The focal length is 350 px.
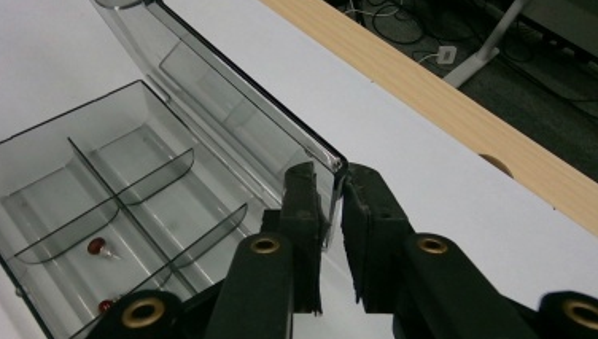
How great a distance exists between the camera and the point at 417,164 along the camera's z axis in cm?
30.5

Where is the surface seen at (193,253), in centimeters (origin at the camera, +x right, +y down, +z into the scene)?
(-6.6, 5.3, 21.5)

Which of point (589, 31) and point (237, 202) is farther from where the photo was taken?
point (589, 31)

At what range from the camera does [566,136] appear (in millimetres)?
1375

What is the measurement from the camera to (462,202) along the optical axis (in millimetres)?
289

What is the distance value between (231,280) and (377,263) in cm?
3.5

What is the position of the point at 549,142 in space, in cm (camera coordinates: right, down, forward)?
(97.9, -10.6, 133.8)

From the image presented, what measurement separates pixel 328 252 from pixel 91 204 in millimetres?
169

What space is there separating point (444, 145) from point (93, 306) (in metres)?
0.302

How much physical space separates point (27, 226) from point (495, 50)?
71.40 inches

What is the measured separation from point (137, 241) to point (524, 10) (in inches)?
64.21

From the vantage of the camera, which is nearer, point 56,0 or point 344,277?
point 344,277

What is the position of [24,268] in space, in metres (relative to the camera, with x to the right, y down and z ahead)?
(-0.167, 0.060, 0.208)

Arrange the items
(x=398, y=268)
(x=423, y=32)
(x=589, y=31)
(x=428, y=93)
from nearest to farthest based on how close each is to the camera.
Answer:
(x=398, y=268) < (x=428, y=93) < (x=589, y=31) < (x=423, y=32)

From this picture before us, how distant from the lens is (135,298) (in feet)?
0.200

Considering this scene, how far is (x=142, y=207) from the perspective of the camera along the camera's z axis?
9.48 inches

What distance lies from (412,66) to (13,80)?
0.401 meters

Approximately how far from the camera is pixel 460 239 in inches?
10.63

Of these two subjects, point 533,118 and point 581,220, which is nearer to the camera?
point 581,220

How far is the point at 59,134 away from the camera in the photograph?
0.228 m

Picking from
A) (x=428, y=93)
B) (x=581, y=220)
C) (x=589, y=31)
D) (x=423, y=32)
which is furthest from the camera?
(x=423, y=32)

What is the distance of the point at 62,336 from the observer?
0.192 m

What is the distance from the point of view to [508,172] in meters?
0.347
